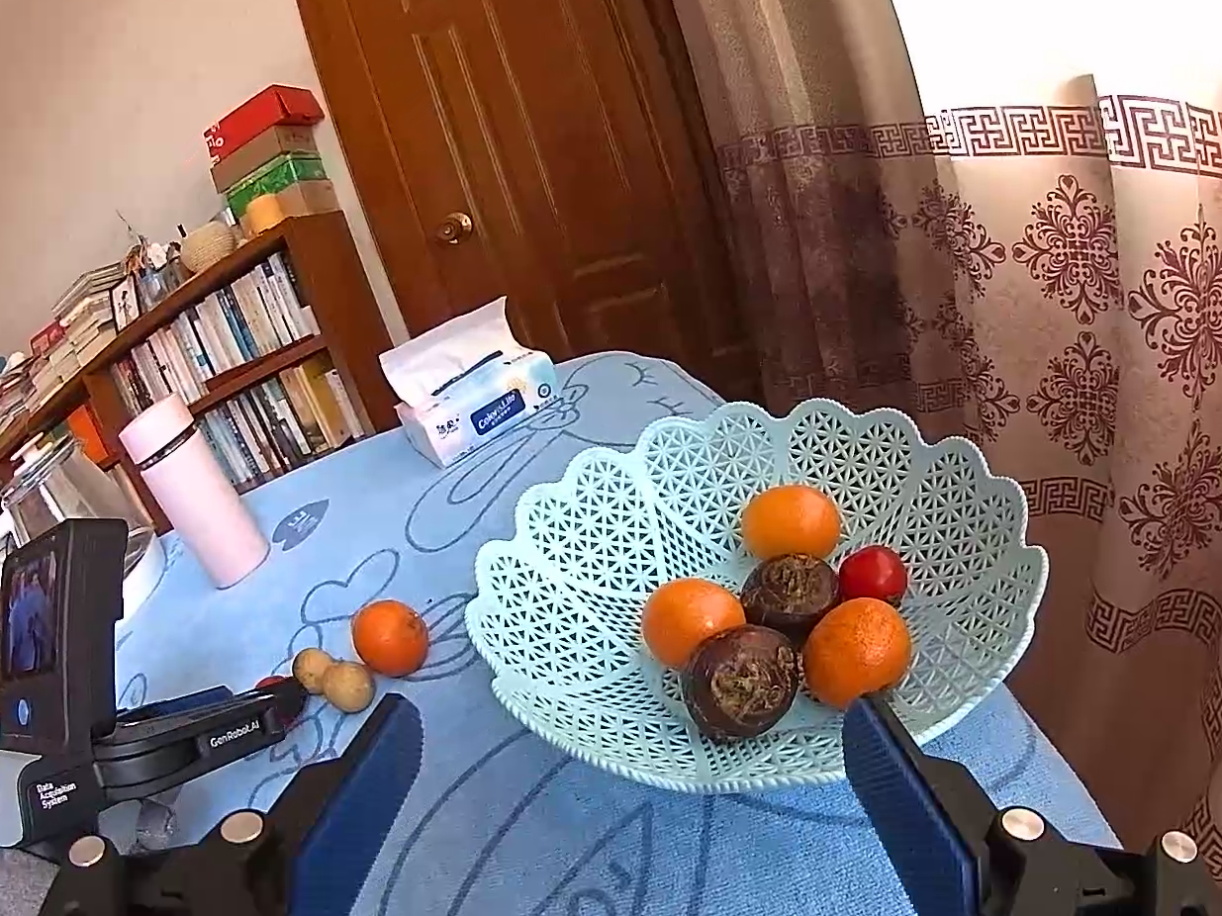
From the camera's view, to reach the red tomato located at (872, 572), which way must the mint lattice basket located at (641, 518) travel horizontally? right
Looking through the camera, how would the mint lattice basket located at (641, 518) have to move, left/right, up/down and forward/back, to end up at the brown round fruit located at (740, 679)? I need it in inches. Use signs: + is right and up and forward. [1, -2, -4]
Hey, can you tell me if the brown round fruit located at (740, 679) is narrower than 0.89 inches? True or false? false
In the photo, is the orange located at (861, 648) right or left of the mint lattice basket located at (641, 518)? right
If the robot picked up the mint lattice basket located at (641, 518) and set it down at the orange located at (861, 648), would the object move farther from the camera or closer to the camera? closer
